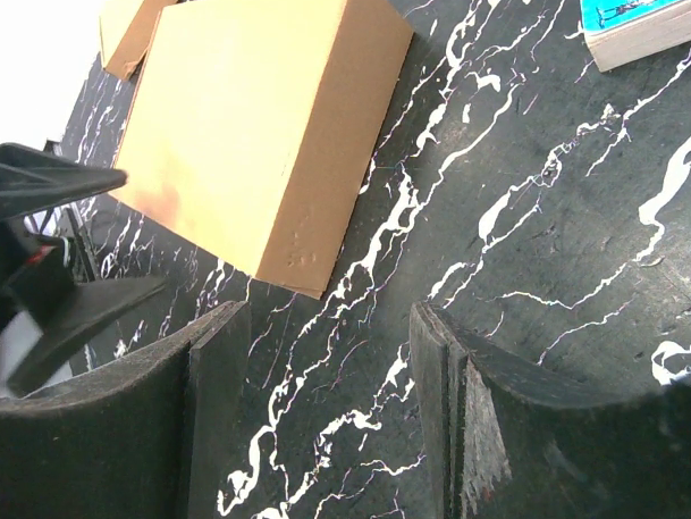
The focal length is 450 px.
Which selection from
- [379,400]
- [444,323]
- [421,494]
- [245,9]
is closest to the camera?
[444,323]

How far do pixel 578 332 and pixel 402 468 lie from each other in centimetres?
11.9

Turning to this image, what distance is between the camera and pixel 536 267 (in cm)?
21.3

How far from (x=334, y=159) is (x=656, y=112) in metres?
0.16

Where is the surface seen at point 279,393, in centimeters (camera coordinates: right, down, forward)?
(-4.6, 9.4, 31.5)

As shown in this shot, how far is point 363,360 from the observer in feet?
0.89

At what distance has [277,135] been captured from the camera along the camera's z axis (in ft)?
0.87

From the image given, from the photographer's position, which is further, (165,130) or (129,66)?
(129,66)

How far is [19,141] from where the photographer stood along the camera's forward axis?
79.3 centimetres

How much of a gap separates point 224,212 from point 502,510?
252 mm

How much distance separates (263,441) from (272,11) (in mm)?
292

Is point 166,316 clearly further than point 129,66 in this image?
No

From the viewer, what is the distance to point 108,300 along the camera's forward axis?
13.43 inches

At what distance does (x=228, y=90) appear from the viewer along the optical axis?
0.31 meters

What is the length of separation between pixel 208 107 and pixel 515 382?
0.31 meters

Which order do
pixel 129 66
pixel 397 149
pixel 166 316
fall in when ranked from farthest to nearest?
pixel 129 66
pixel 166 316
pixel 397 149

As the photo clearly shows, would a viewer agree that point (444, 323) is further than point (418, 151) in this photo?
No

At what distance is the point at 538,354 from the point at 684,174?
9.7 cm

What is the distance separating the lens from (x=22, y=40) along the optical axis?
27.74 inches

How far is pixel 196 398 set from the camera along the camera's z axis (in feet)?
0.33

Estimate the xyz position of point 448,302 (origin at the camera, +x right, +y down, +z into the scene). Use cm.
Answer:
(5.6, 2.3, 24.1)

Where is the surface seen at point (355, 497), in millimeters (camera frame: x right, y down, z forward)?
(6, 139, 259)

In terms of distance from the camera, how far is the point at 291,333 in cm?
31.7
